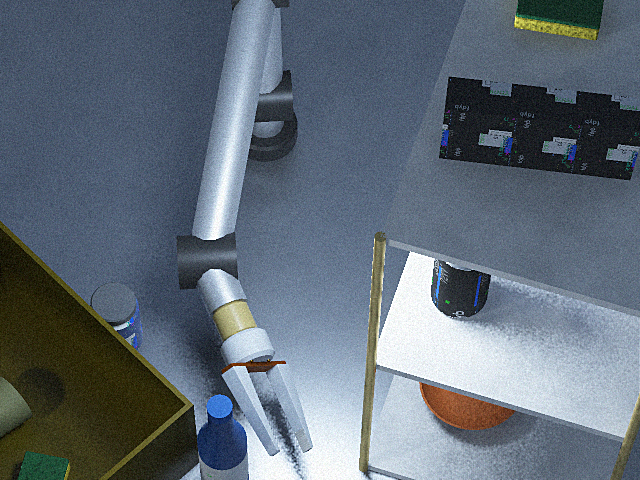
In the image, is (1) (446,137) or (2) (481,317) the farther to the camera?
(2) (481,317)

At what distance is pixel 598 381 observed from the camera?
89.06 inches

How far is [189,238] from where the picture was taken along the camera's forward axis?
8.215 feet

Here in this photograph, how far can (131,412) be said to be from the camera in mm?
2560

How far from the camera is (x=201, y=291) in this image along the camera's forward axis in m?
2.50

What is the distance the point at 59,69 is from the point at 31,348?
44.5 cm

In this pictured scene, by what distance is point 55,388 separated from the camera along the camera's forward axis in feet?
8.45

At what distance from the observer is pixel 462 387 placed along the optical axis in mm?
2257

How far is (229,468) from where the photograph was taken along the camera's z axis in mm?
2399

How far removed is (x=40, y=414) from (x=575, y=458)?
0.69 meters

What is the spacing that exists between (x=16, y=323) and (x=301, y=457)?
420 mm

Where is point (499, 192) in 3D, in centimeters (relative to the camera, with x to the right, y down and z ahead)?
(18.5, -4.9, 205.2)

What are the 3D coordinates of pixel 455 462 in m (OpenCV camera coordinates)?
(0.171, 0.281, 2.520)

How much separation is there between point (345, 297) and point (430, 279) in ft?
1.12

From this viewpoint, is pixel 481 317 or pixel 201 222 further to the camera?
pixel 201 222

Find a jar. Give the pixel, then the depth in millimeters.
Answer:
(119, 310), 2519 millimeters

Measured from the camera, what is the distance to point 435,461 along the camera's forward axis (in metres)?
2.52

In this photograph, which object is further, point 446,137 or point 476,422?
point 476,422
